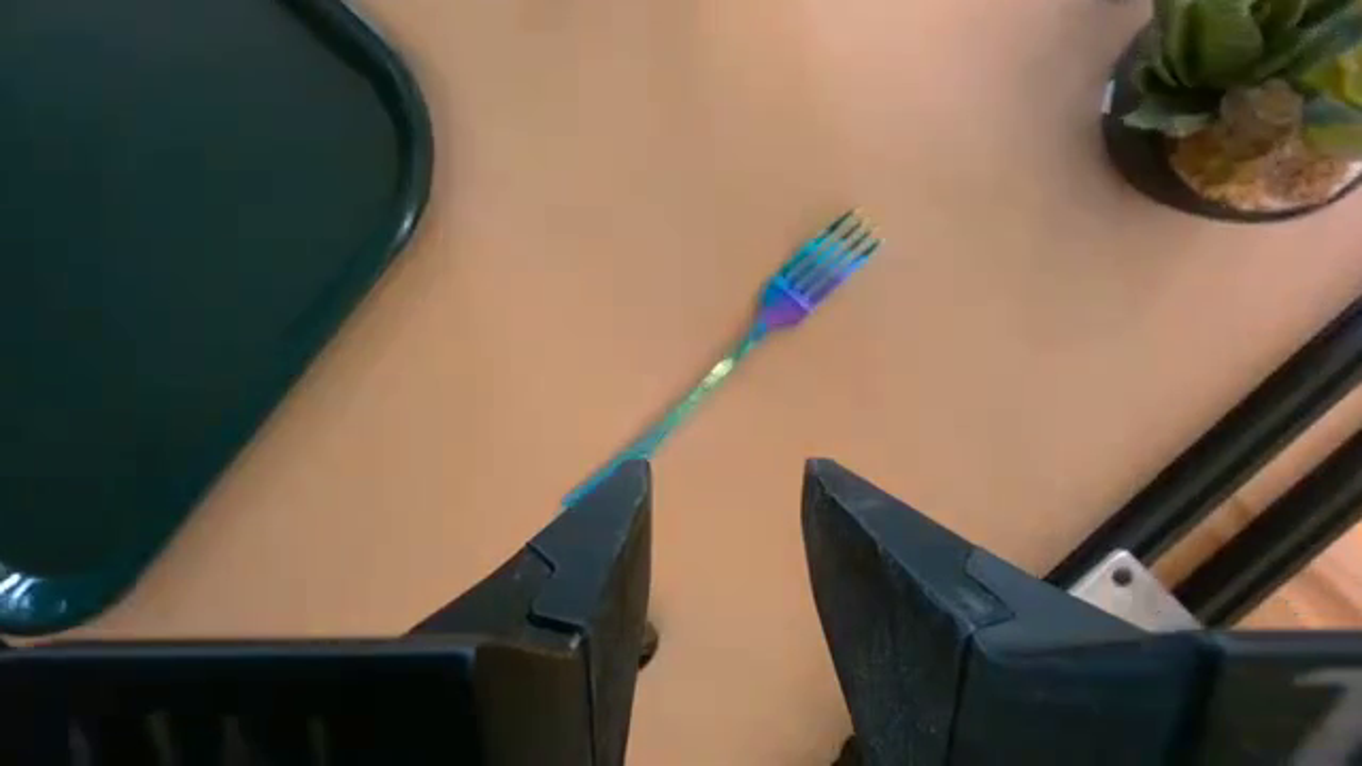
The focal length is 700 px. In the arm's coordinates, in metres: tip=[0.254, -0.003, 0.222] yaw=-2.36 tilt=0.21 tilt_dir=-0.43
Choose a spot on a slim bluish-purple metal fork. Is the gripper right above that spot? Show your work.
Slim bluish-purple metal fork: at (835, 254)
Where the gripper would land: (735, 333)
Error right in the image: about 0.048 m
Error up in the image: about 0.038 m
Image right, in the arm's axes = (cos(yaw), sin(yaw)) = (cos(-2.36), sin(-2.36)) = (-0.710, -0.704)
Image up, in the arm's axes = (-sin(yaw), cos(yaw)) = (0.704, -0.710)
Move = error right * image right + error up * image up = 0.048 * (-0.710, -0.704) + 0.038 * (0.704, -0.710) = (-0.007, -0.061) m
New position = tip + move = (0.254, -0.003) + (-0.007, -0.061) = (0.247, -0.064) m
Length of the move = sqrt((-0.007)^2 + (-0.061)^2) = 0.061 m
Lined up (within 0.02 m)? 0.061 >= 0.02, so no
